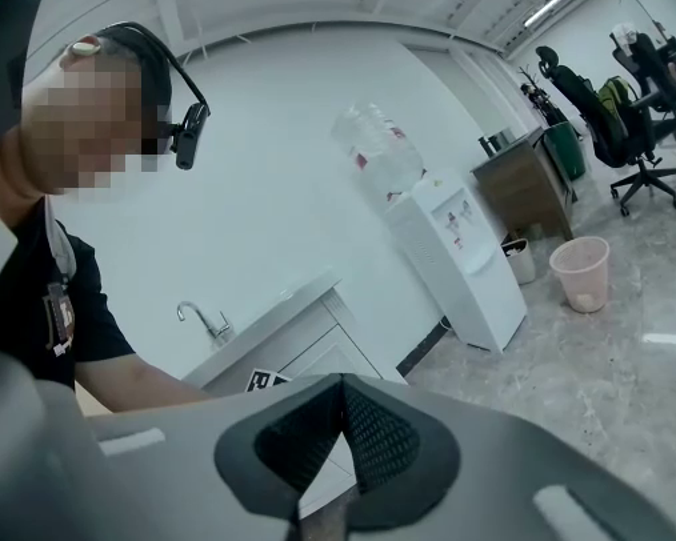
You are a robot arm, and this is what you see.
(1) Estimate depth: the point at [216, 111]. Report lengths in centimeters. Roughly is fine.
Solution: 97 centimeters
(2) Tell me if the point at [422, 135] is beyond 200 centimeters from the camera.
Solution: Nope
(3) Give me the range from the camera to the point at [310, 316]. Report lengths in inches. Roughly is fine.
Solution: 21 inches
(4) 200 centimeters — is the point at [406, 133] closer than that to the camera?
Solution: Yep
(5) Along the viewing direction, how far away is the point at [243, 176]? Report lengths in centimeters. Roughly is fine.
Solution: 98 centimeters
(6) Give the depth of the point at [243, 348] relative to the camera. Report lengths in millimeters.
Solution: 435 millimeters
